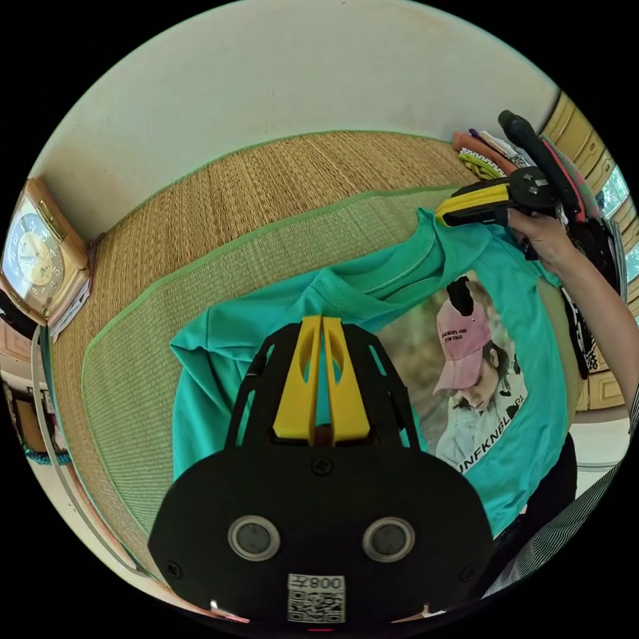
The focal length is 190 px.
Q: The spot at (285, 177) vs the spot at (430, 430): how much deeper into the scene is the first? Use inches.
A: 3.2
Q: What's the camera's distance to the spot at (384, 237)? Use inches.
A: 9.7
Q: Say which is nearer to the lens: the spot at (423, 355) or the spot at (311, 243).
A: spot at (423, 355)
